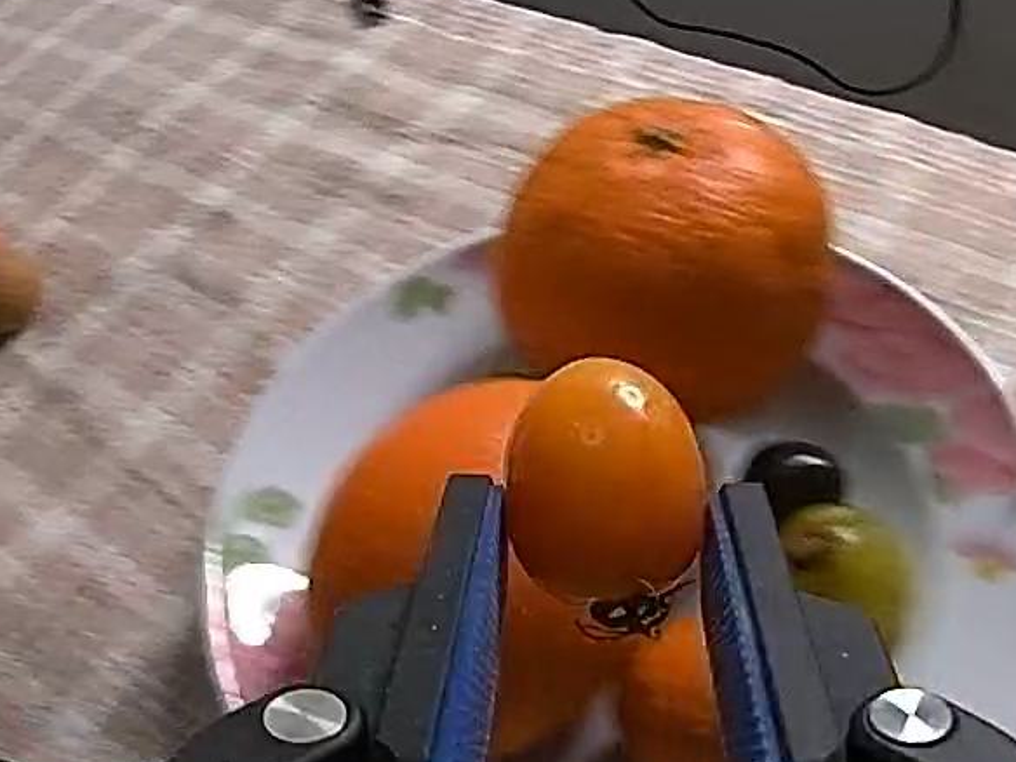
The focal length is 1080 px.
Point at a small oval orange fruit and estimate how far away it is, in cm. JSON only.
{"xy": [608, 481], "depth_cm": 11.6}
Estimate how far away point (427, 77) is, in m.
0.377
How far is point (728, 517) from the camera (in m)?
0.110
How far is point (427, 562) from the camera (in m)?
0.101
